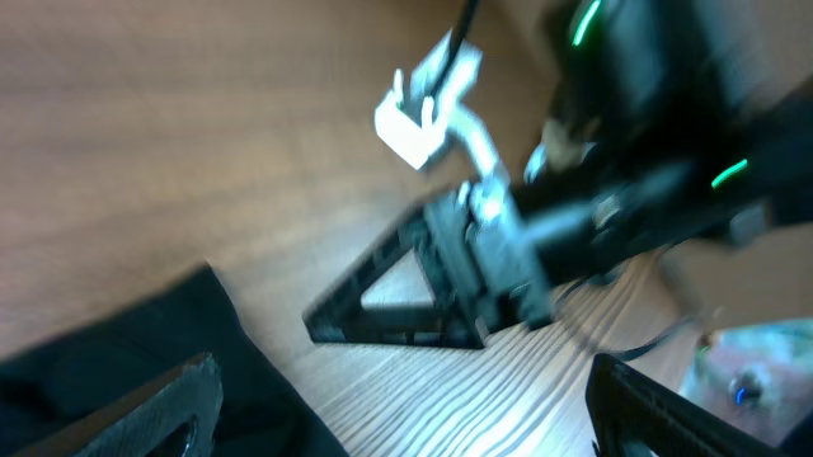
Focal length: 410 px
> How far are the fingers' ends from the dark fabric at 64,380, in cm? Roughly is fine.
22
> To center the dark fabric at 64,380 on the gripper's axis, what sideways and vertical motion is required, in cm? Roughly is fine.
left by 18; down by 9
